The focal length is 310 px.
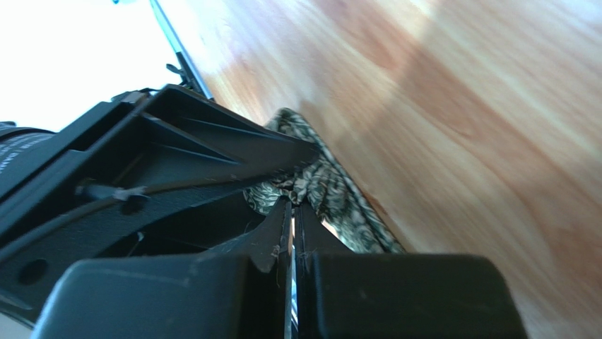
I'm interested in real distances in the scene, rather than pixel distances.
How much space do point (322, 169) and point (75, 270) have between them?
0.11 m

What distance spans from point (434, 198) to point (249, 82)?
164 millimetres

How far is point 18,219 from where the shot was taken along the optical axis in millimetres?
91

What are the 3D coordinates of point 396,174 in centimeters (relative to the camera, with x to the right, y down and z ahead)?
(3.3, 0.2, 10.1)

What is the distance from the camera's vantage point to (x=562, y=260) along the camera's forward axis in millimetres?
60

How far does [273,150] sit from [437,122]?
0.08 meters

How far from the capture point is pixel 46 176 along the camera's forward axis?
10.3 centimetres

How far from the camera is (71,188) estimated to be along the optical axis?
0.10 meters

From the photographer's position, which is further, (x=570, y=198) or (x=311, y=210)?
(x=311, y=210)

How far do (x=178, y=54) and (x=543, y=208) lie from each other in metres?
0.60

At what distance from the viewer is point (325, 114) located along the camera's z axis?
0.13 metres

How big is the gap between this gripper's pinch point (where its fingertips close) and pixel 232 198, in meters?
0.04

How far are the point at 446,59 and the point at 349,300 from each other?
5.6cm

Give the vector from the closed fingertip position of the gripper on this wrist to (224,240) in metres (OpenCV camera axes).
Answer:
(-0.035, 0.018, -0.002)

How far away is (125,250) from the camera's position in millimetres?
136

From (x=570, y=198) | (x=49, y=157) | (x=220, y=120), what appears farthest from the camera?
(x=220, y=120)

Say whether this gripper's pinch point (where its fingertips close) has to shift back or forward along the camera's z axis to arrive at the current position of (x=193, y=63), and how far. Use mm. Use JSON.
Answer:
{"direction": "forward", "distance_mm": 309}

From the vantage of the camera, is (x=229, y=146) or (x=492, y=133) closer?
(x=492, y=133)

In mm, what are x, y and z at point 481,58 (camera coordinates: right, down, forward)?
(35, -21, 58)

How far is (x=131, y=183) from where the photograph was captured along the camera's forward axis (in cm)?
12.1

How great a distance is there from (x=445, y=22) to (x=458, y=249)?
2.44 inches

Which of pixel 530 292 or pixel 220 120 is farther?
pixel 220 120

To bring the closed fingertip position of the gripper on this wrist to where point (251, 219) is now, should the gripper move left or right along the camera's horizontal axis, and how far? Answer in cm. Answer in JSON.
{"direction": "left", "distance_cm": 2.2}

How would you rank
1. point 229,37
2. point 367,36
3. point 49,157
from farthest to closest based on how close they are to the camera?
point 229,37
point 49,157
point 367,36

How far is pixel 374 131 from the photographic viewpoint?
0.10 metres

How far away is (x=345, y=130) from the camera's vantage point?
11.9 cm

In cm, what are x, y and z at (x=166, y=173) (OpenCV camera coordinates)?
(-5.4, 0.2, 12.5)
